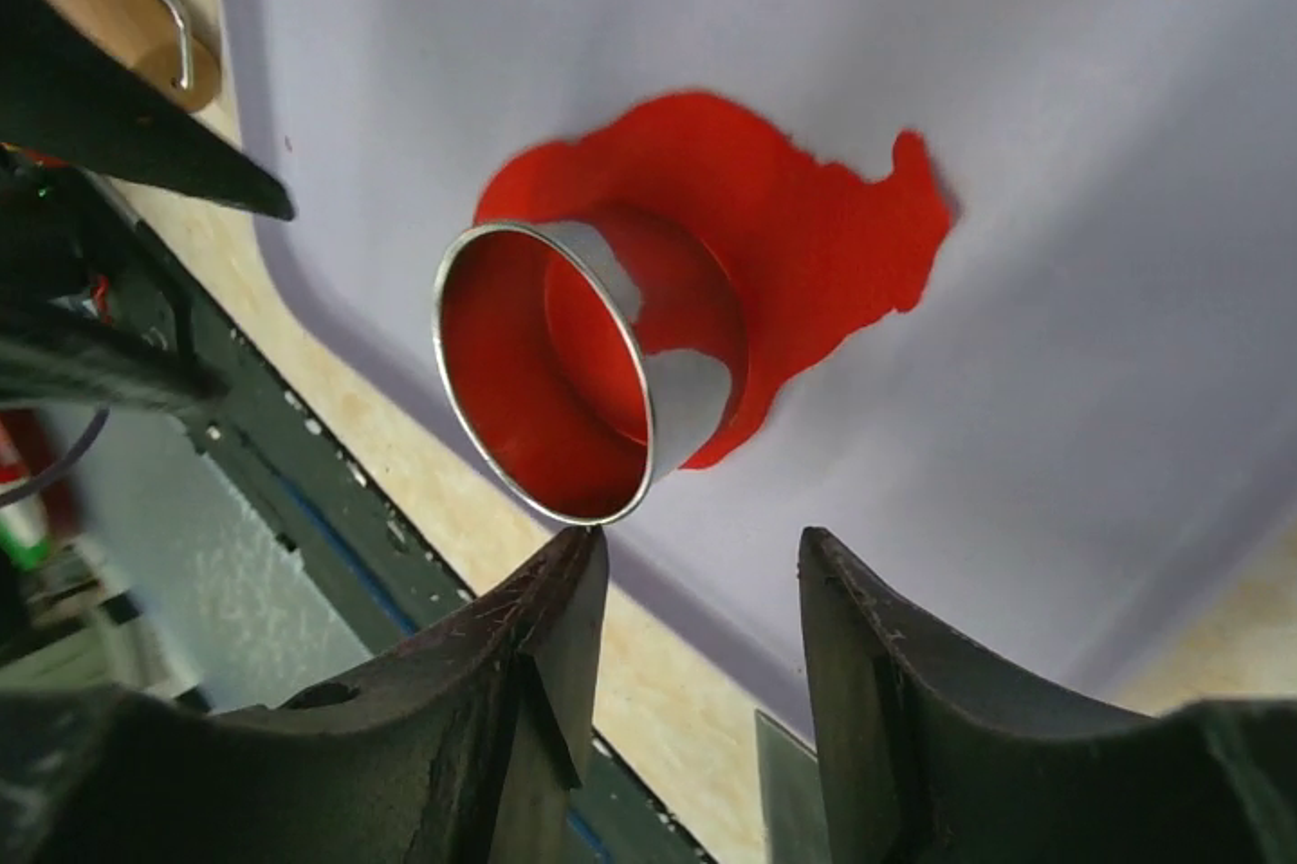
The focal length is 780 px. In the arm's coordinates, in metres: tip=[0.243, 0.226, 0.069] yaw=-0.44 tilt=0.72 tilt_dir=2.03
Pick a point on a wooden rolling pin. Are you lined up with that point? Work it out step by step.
Wooden rolling pin: at (152, 44)
Going straight down, the gripper lands at: (820, 448)
Offset right in the picture ≈ -0.253 m
Offset up in the picture ≈ 0.089 m
Picture right, in the arm's axes = (cos(yaw), sin(yaw)) = (cos(-0.44), sin(-0.44)) = (0.905, -0.426)
Picture up, in the arm's axes = (-sin(yaw), cos(yaw)) = (0.426, 0.905)
Move = offset right × picture right + offset up × picture up = -0.253 × (0.905, -0.426) + 0.089 × (0.426, 0.905) = (-0.191, 0.188) m
Target = tip + move = (0.243, 0.226) + (-0.191, 0.188) = (0.052, 0.414) m
Length of the move = √((-0.191)² + 0.188²) = 0.268 m
Lined up (within 0.02 m)? 0.268 ≥ 0.02, so no
